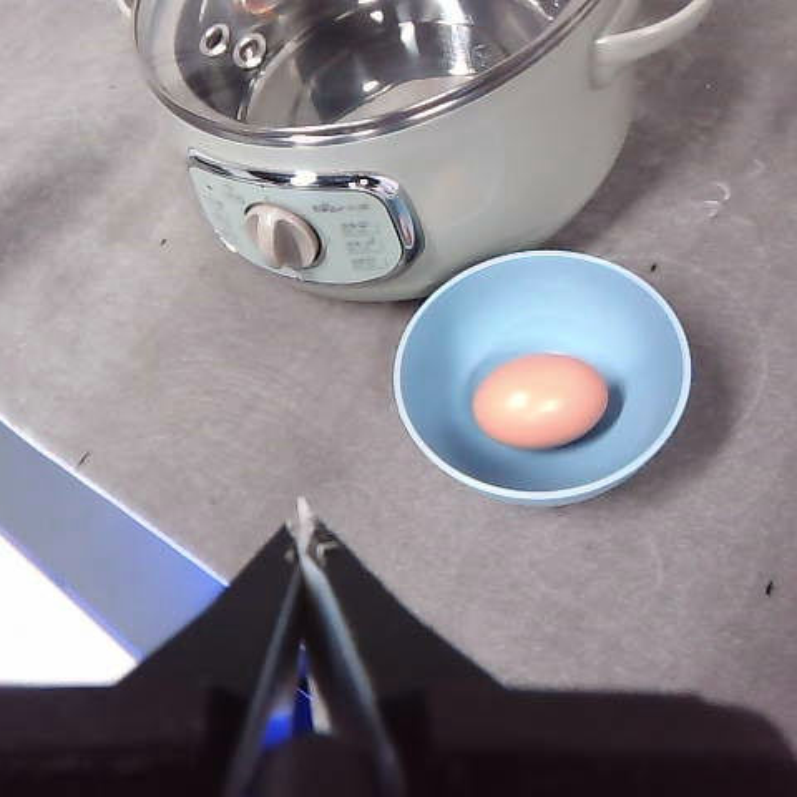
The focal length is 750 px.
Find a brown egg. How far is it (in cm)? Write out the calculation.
Position in the image: (542, 400)
Edge pixels: (472, 401), (606, 401)
Apparent size = 606 - 472 = 134 px
Physical size: about 5.8 cm
Depth = focal length * physical size / apparent size = 750 * 5.8 / 134 = 32.5 cm
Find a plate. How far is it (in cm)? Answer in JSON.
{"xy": [457, 332], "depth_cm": 36.7}
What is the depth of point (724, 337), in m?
0.36
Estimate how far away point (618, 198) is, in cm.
41.2
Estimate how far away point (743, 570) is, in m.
0.31
